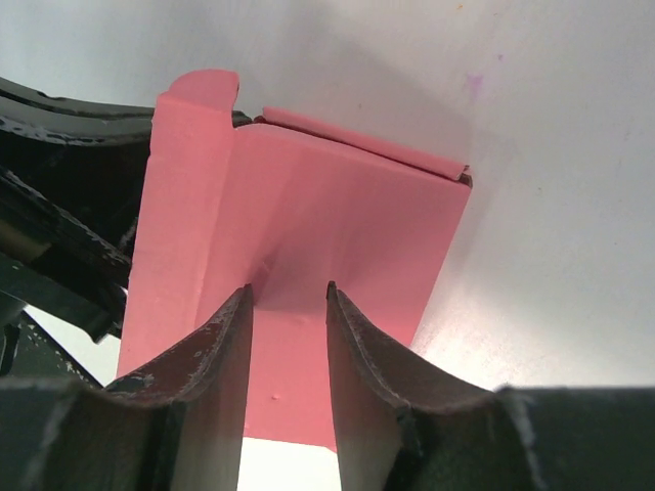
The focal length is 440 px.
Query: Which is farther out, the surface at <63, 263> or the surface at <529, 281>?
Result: It would be the surface at <529, 281>.
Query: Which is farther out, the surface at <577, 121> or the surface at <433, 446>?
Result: It would be the surface at <577, 121>.
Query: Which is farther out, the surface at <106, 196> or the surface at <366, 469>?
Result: It would be the surface at <106, 196>.
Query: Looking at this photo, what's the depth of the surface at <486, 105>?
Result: Approximately 16.6 centimeters.
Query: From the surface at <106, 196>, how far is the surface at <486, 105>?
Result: About 14.2 centimeters apart.
